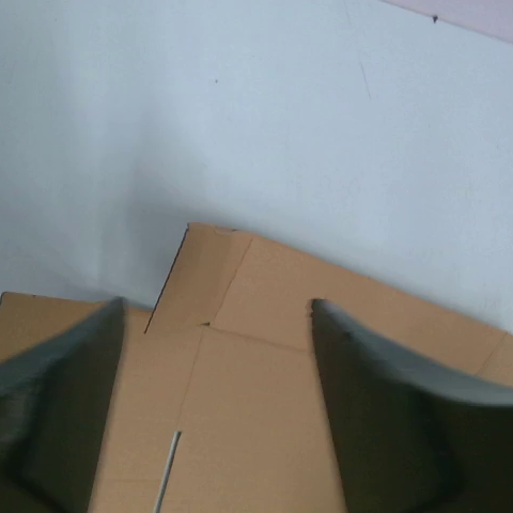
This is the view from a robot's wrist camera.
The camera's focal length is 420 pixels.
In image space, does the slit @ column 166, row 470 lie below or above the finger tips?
Below
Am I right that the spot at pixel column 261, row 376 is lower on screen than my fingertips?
Yes
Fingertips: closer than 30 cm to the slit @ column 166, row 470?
Yes
